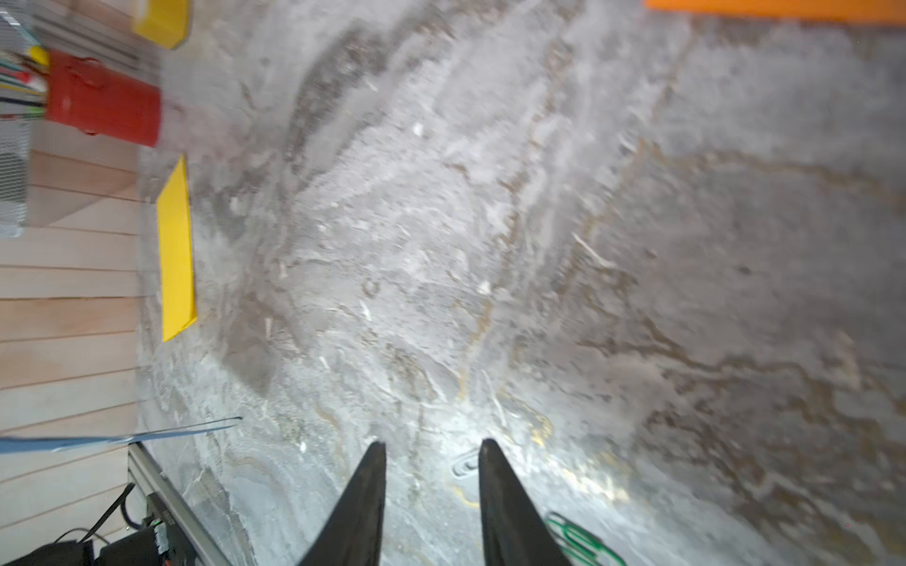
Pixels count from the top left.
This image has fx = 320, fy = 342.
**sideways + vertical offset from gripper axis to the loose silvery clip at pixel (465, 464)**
You'd move 1.3 cm right and 5.0 cm down.

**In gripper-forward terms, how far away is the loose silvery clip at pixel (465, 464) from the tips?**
3.3 cm along the approach axis.

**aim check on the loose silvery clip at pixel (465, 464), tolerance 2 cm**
No.

